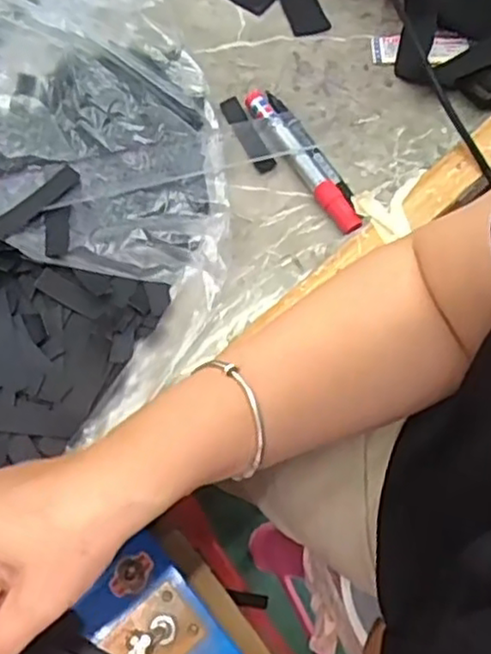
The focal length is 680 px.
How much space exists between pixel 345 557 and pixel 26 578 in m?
0.309

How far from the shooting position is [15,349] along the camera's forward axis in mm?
435

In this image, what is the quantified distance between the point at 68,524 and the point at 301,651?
0.764 meters

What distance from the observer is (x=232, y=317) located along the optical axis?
0.459 metres

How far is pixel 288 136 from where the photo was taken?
49.7 cm

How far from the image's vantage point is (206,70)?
20.86 inches

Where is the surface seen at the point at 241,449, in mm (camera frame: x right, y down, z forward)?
(-2, 59, 343)

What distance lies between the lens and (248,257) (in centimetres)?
47.9

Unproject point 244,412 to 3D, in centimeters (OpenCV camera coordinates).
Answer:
(-0.1, 4.1, 34.4)

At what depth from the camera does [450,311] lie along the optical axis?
36.0 centimetres

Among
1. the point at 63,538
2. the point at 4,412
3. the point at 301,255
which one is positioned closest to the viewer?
the point at 63,538

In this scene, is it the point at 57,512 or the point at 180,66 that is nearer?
the point at 57,512

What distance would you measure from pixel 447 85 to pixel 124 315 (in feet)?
1.008

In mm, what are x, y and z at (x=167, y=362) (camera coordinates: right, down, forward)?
(-51, 22, 445)

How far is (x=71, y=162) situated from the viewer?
0.482 m

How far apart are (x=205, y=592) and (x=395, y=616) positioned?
19.9 centimetres

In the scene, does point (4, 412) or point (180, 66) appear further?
point (180, 66)

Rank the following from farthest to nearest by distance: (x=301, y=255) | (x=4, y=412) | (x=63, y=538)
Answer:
1. (x=301, y=255)
2. (x=4, y=412)
3. (x=63, y=538)

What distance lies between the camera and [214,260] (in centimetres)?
45.9

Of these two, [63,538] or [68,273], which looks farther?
[68,273]

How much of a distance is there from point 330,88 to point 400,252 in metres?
0.216

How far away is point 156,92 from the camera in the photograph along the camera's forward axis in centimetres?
48.8

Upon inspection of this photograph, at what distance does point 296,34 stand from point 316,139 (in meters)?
0.108
